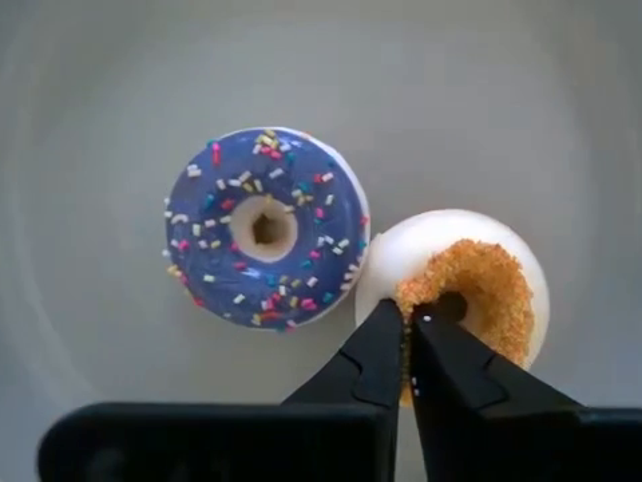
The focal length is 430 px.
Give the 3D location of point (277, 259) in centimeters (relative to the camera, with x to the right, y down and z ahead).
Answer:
(-1.0, 0.4, 10.3)

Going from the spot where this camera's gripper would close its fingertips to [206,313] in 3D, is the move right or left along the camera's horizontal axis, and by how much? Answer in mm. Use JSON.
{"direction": "left", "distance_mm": 51}

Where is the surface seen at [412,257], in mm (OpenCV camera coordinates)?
(22, 4, 104)

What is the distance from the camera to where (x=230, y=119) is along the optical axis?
11.7cm

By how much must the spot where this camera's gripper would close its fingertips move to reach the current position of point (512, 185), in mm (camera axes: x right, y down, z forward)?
(30, -35, 4)

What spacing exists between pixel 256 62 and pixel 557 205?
88mm

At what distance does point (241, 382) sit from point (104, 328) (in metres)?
0.038

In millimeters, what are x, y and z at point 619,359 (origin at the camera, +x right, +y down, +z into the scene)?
(74, 29, 99)

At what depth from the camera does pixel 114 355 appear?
0.117 meters

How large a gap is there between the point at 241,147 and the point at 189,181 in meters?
0.014

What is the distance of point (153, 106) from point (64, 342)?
0.214ft

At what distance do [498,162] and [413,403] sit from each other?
66mm

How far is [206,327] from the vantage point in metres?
0.117

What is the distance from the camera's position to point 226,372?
115 millimetres

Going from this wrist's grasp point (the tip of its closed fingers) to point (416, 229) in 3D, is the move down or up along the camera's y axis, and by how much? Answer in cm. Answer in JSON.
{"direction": "up", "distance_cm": 2.3}

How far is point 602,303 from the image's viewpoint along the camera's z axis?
0.104 metres

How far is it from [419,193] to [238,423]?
90 millimetres

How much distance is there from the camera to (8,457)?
0.345 feet

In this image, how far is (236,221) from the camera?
0.103 meters

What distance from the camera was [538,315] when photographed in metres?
0.102

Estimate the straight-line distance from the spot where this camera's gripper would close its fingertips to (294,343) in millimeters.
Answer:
29

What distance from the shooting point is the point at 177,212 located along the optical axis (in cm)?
10.2
